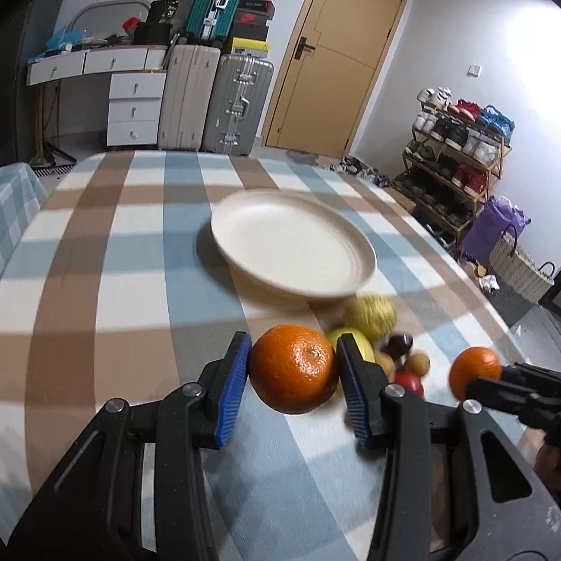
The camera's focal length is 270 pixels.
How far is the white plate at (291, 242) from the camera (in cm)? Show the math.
Real size: about 19.6 cm
Edge pixels: (212, 209), (370, 275)
Size in the image = sqrt((370 - 212)^2 + (275 - 209)^2) = 171 px
Distance from the camera = focal length * real size / size in the image = 270 * 19.6 / 171 = 30.9 cm
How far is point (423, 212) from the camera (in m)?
1.641
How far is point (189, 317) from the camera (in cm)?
20.6
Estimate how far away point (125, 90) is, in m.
1.044
